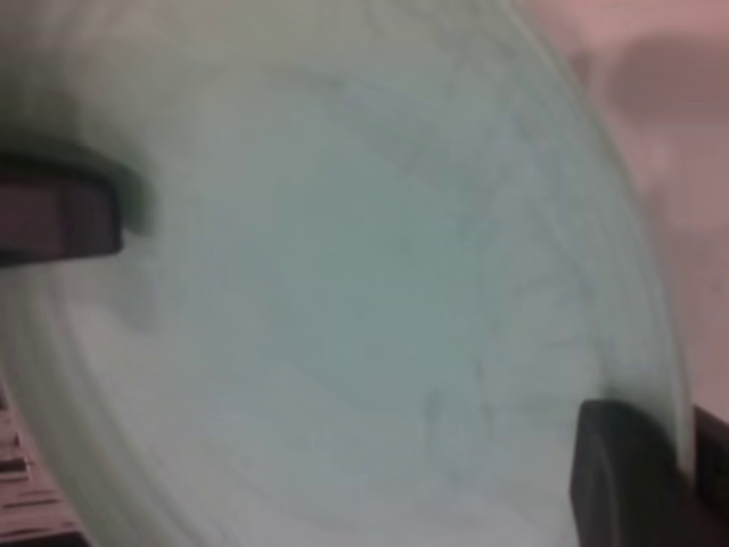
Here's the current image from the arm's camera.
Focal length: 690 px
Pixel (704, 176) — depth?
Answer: 20.6 cm
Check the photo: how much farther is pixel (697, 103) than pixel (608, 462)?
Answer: 10.9 cm
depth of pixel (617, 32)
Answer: 23.2 cm
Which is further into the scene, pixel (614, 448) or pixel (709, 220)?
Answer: pixel (709, 220)
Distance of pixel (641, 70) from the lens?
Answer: 22.5 cm
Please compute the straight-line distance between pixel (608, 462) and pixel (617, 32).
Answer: 17.8 cm
